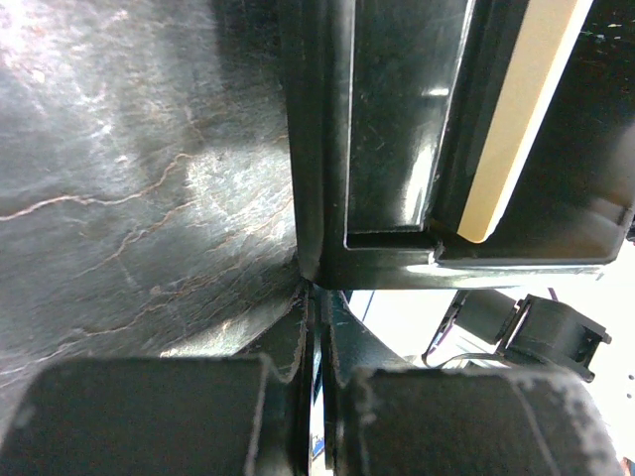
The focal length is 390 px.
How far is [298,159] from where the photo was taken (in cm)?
6.8

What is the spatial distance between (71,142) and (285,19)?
0.04 m

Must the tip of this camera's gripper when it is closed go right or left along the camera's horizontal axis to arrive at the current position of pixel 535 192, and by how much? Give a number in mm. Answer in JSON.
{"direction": "right", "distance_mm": 54}

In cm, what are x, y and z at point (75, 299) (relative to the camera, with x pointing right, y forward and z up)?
(-4.8, 7.5, -1.2)

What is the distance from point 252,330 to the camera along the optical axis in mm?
135

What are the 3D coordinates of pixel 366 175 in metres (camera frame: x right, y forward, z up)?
(0.008, 0.070, 0.012)

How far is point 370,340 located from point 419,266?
2.0 centimetres

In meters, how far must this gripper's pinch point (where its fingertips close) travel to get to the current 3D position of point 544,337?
0.37

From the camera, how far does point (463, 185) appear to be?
73 millimetres

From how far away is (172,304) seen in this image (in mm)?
97

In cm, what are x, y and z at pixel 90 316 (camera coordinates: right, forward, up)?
(-4.8, 7.9, -1.6)

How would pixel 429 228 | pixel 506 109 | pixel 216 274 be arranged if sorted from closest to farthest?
pixel 506 109
pixel 429 228
pixel 216 274

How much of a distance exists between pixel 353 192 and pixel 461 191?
0.83 inches

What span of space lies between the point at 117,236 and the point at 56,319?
19 millimetres

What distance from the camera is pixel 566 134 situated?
112mm

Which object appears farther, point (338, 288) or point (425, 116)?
point (338, 288)

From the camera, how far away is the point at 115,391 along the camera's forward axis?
3.2cm

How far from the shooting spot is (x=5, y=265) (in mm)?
62

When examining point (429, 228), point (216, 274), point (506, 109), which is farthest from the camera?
point (216, 274)

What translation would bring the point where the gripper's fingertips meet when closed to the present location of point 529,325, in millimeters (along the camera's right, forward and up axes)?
(232, 281, -77)

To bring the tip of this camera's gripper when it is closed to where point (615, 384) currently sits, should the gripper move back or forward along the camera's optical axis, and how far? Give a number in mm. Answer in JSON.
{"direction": "forward", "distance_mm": 236}

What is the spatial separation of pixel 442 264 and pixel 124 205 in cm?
6.5

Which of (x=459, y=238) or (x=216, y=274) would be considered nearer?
(x=459, y=238)

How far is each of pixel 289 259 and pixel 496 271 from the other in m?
0.07

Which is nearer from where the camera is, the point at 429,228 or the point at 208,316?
the point at 429,228

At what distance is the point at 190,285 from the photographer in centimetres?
10.0

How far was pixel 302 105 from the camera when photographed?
0.199 ft
